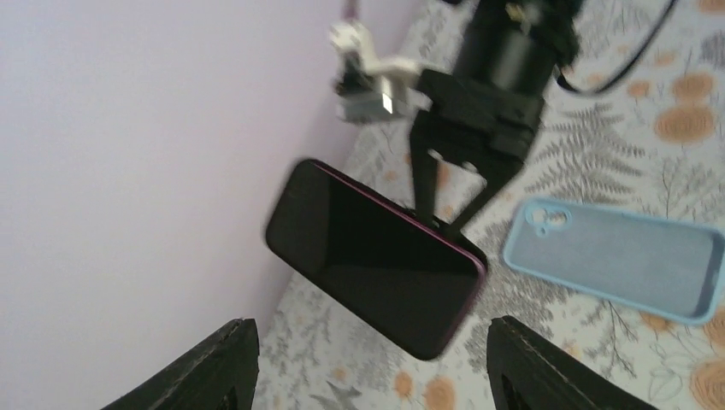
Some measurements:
Operator: Was the camera aimed too far right to have the patterned table cover @ (627, 153) centred?
Robot: No.
Operator: Pulling the phone case @ (638, 260) toward the side edge of the photo it's farthest from: left or right?
Robot: Left.
